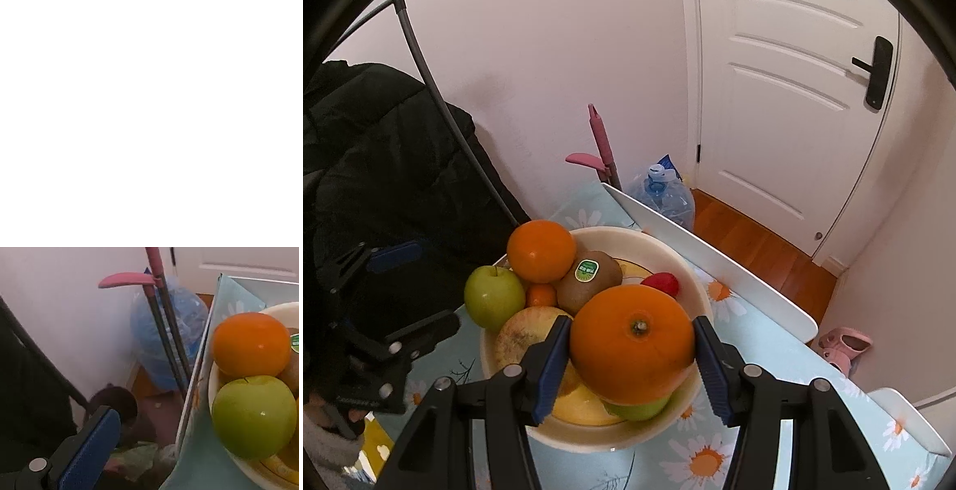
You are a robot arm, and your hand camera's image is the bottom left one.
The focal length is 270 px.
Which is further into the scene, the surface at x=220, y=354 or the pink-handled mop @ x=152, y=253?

The pink-handled mop @ x=152, y=253.

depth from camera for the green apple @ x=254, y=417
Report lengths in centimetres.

About 13.2 centimetres.

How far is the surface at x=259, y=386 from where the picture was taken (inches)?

About 5.6 inches.

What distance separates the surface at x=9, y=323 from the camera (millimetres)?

About 322 millimetres.

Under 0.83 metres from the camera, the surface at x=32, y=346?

Yes.

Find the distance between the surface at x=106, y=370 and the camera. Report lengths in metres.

About 0.978 metres.

